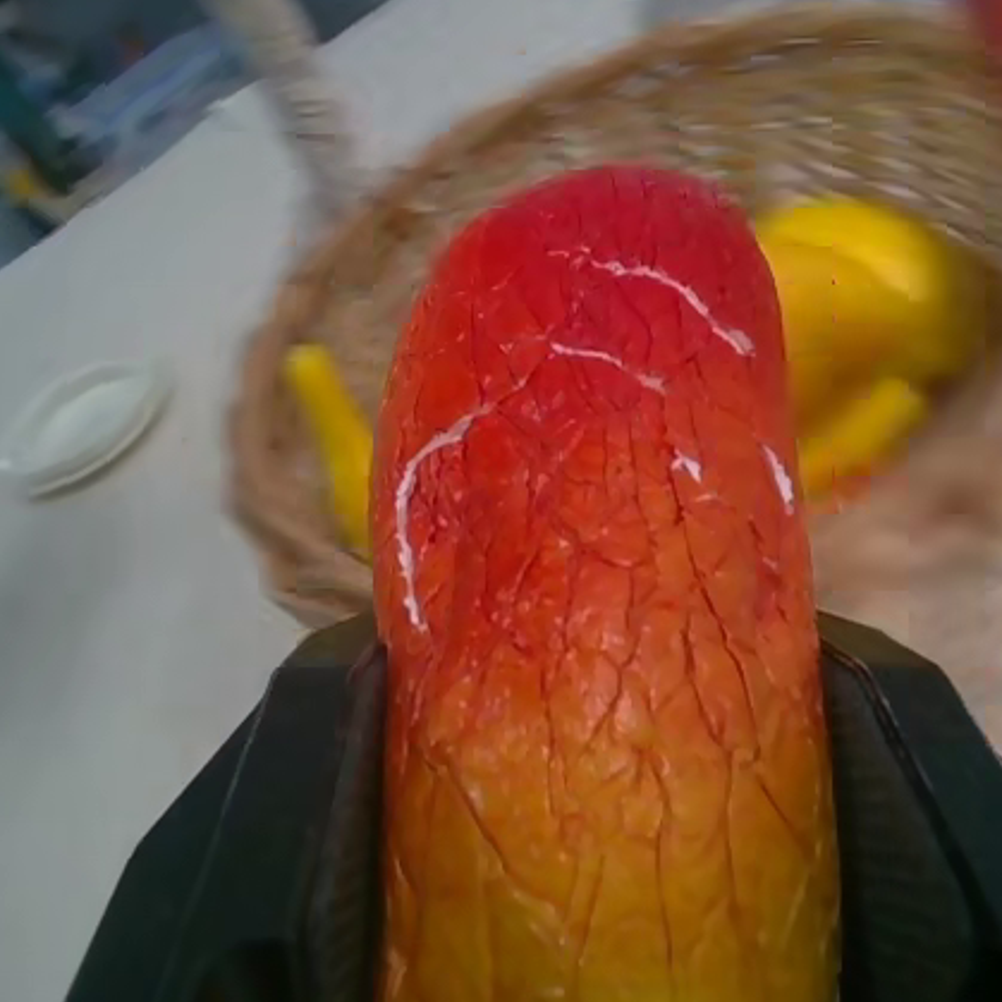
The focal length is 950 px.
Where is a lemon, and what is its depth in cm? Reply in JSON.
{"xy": [933, 278], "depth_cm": 24.1}
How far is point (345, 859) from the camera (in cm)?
6.1
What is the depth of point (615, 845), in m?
0.06
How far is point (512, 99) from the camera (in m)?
0.27
